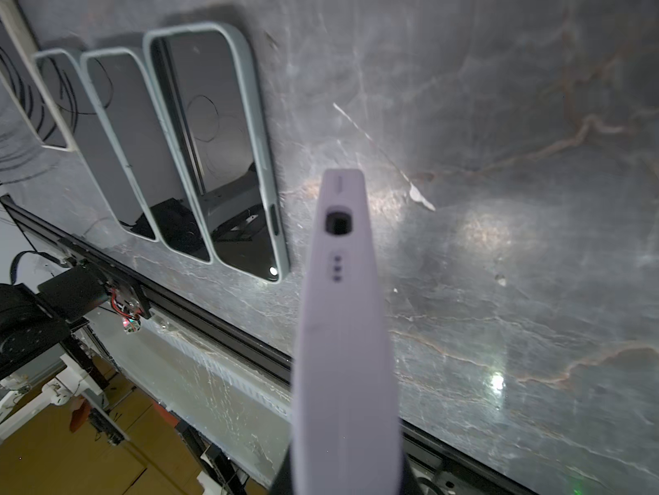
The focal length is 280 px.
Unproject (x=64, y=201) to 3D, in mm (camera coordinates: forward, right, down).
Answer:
(397, -361, -58)

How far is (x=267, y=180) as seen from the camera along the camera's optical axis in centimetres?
17.6

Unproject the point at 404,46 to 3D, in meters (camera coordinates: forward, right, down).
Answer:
(0.109, 0.030, -0.075)

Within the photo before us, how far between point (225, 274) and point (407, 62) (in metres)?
0.23

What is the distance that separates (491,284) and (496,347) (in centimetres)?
4.1

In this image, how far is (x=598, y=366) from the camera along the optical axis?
0.13 m

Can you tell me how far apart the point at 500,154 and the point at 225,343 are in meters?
0.34

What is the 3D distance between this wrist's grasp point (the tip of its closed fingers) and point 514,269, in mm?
97

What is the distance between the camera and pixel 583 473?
163mm

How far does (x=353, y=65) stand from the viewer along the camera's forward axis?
12.2 centimetres

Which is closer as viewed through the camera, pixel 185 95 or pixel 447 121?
pixel 447 121

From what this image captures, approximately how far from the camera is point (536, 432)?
167 millimetres

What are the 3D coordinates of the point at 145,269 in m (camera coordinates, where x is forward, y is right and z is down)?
(0.369, -0.235, 0.027)

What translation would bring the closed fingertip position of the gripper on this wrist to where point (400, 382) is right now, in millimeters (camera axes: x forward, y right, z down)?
(117, 50, 47)

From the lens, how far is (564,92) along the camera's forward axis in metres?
0.09

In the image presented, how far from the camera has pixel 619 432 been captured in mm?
138

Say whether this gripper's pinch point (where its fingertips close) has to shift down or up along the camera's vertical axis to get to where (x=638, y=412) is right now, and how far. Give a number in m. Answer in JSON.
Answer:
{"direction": "down", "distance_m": 0.025}

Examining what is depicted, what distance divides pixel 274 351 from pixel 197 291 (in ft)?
0.36

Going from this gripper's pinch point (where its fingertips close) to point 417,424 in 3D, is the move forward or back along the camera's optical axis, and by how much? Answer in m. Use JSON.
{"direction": "back", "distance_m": 0.020}

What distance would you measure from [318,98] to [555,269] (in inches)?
5.23

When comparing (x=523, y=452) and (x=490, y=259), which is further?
(x=523, y=452)

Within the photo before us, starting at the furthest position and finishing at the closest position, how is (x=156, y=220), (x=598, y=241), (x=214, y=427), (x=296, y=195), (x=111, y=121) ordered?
(x=214, y=427)
(x=156, y=220)
(x=111, y=121)
(x=296, y=195)
(x=598, y=241)

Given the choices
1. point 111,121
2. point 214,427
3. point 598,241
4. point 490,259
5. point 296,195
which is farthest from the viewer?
point 214,427

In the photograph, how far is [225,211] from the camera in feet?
0.69

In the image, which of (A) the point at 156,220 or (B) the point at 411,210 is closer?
(B) the point at 411,210

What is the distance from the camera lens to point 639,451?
0.14 metres

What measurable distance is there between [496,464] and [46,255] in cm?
72.2
